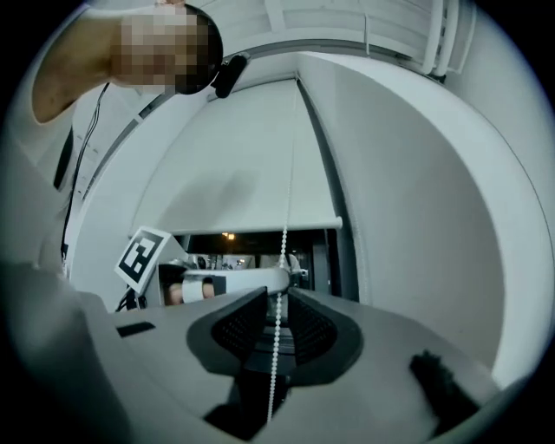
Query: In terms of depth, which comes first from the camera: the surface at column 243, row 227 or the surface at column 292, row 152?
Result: surface at column 243, row 227
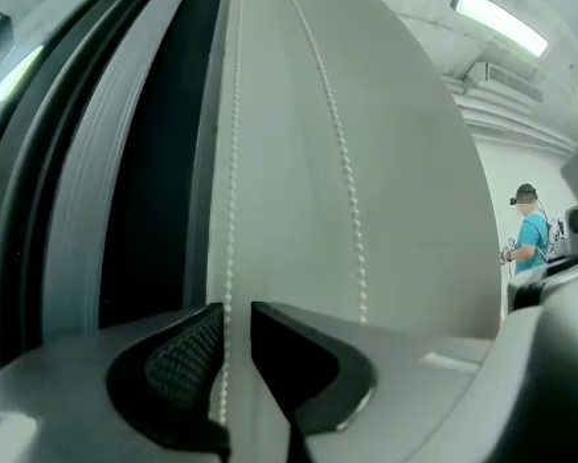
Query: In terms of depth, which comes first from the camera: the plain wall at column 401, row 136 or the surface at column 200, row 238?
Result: surface at column 200, row 238
